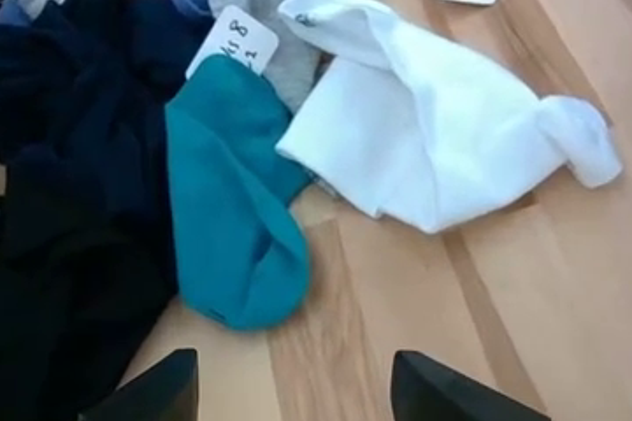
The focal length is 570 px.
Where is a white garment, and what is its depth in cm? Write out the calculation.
Pixel: (427, 134)
Opposite edges: (389, 214), (468, 50)
Apparent size = √((468 − 389)² + (214 − 50)²) = 182 px
Real size ≈ 7.8 cm
Depth = focal length × real size / apparent size = 570 × 7.8 / 182 = 24.4 cm
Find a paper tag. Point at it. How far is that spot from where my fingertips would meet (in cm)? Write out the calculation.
Where the fingertips would meet: at (300, 377), depth ≈ 11.0 cm
Paper tag: at (239, 39), depth ≈ 31.0 cm
Forward = object depth − fingertip depth = 31.0 − 11.0 = 20.0 cm
Right of the fingertips ≈ -1.4 cm
Down from the fingertips ≈ -15.0 cm
Straight-line distance = √(forward² + right² + down²) = √(20.0² + (-1.4)² + (-15.0)²) = 25.0 cm
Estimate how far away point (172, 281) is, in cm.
28.7
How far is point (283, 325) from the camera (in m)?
0.268
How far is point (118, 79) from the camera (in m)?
0.306
